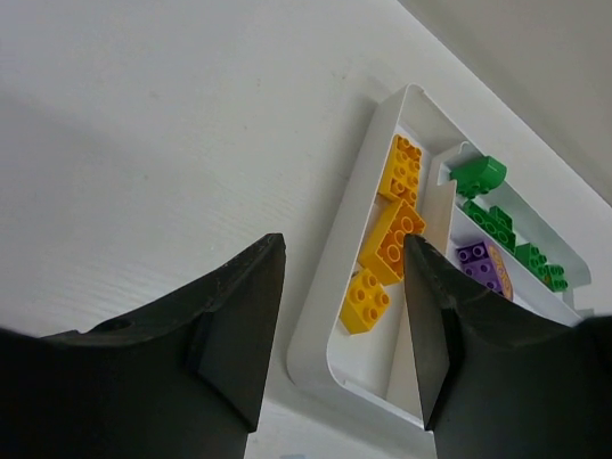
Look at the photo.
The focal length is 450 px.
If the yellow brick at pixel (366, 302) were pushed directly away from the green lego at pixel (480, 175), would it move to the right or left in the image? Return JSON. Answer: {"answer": "left"}
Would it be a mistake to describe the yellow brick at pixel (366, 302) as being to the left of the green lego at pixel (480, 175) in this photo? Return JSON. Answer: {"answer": "no"}
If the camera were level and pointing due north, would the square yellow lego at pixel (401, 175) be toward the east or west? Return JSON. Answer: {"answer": "east"}
